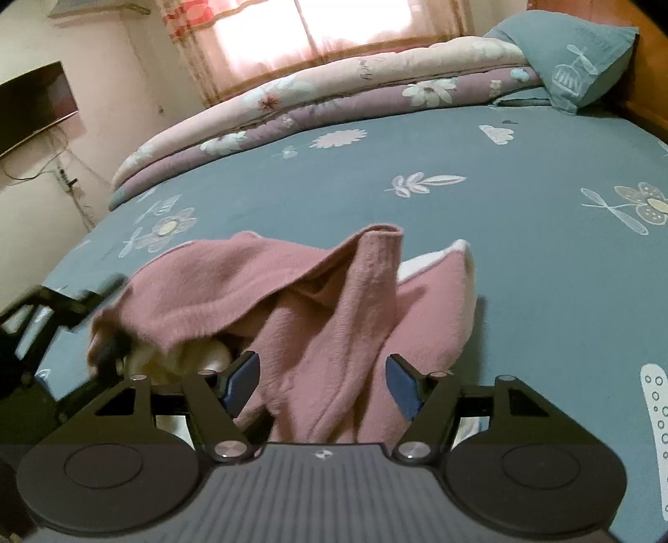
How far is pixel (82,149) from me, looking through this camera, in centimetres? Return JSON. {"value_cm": 136.4}
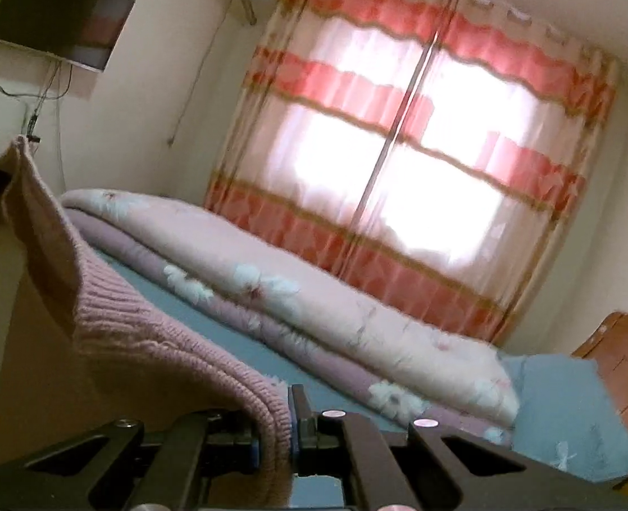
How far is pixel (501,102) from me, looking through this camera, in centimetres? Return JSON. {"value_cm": 225.3}
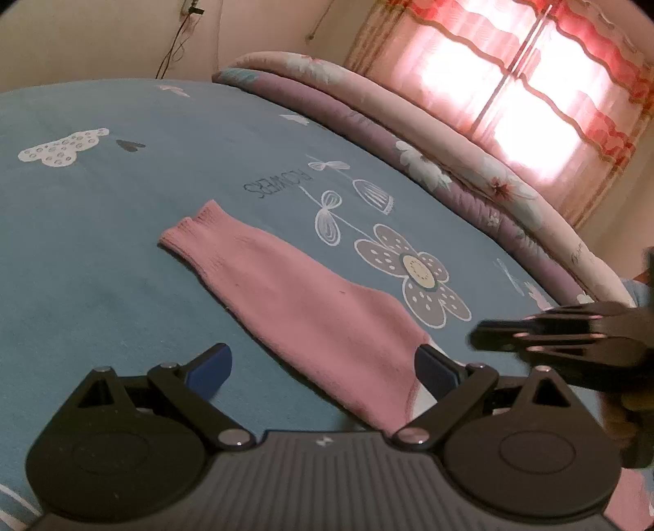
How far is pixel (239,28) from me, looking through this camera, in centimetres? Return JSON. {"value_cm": 115.6}
